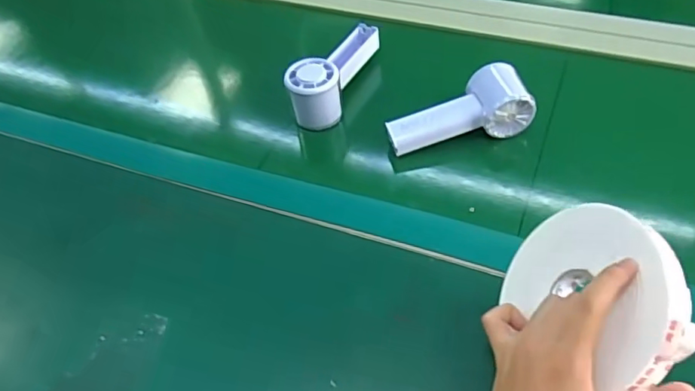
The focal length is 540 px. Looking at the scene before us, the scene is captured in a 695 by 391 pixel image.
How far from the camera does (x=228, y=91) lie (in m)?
1.634

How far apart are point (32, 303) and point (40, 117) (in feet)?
0.966

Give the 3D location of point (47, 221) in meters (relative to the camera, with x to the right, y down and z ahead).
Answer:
(-0.284, 0.024, 0.528)

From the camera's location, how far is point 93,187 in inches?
21.45

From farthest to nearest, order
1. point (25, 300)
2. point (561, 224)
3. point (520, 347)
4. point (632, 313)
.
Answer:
point (25, 300) > point (561, 224) > point (520, 347) > point (632, 313)

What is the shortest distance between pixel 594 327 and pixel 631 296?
37mm

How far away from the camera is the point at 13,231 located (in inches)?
20.89

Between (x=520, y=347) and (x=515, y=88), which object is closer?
(x=520, y=347)

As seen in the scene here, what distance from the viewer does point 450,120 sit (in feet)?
1.806

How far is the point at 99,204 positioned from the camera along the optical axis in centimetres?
54.1

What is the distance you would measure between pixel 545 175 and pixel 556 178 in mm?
26

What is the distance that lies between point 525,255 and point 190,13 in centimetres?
136.0

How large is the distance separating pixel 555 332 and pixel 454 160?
0.274 m

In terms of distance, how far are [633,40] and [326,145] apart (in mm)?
440

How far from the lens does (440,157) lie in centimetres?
56.8

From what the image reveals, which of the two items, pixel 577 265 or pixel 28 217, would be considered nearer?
pixel 577 265

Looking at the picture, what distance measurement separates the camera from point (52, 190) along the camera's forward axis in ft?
1.776

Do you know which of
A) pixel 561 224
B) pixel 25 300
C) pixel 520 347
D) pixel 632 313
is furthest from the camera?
pixel 25 300

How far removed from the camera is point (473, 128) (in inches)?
21.55

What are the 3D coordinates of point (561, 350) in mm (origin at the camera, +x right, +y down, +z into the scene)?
(129, 93, 313)

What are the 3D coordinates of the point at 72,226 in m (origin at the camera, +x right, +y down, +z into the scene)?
(-0.260, 0.029, 0.528)

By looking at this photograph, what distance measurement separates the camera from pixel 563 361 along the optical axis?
0.308 m

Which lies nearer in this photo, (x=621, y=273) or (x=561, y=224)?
(x=621, y=273)
